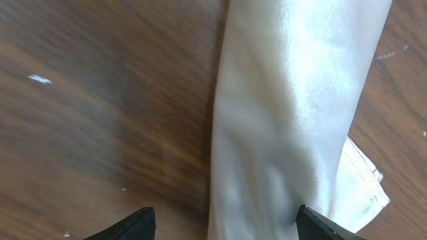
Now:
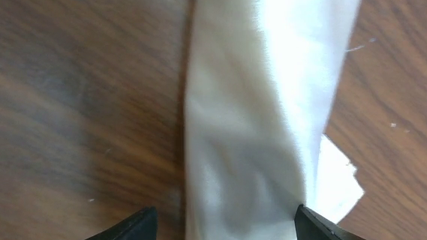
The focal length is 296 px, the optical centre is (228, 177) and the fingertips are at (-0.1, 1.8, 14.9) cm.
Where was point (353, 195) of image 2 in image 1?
[378, 203]
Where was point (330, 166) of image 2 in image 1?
[354, 171]
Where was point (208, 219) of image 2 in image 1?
[228, 215]
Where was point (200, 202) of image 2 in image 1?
[221, 198]
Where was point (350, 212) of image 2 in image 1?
[374, 220]
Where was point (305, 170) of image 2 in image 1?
[319, 172]
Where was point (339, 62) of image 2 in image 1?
[364, 68]
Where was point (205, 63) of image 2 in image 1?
[232, 65]
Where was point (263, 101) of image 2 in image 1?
[282, 103]
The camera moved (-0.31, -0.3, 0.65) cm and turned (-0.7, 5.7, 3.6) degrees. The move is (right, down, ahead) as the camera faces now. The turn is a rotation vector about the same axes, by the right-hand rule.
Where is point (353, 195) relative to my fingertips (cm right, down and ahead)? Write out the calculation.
Same point in image 1: (378, 203)
Lens distortion: small
Without the rotation = (378, 203) rotated by (0.7, -5.7, -3.6) degrees = (344, 190)
Shift in x = 344 - 353 = -9 px, too small to triangulate
Depth ≈ 19.0 cm
Right of the camera = (x - centre x) * depth / focal length = (353 - 228) * 19.0 / 296 = 8.0 cm
Down from the camera = (y - centre y) * depth / focal length = (195 - 177) * 19.0 / 296 = 1.2 cm
From the fingertips = (right, down, depth) - fingertips = (8.0, 1.2, 19.0) - (-0.1, 1.8, 14.9) = (8.1, -0.6, 4.1) cm
Between the fingers? no
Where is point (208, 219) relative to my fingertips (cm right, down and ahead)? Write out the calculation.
Same point in image 1: (228, 215)
Lens distortion: small
Without the rotation = (228, 215) rotated by (0.7, -5.7, -3.6) degrees = (201, 212)
Shift in x = 201 - 208 = -7 px, too small to triangulate
Depth ≈ 15.3 cm
Right of the camera = (x - centre x) * depth / focal length = (208 - 228) * 15.3 / 296 = -1.0 cm
Down from the camera = (y - centre y) * depth / focal length = (219 - 177) * 15.3 / 296 = 2.2 cm
From the fingertips = (right, down, depth) - fingertips = (-1.0, 2.2, 15.3) - (-0.1, 1.8, 14.9) = (-0.9, 0.4, 0.4) cm
Between the fingers? yes
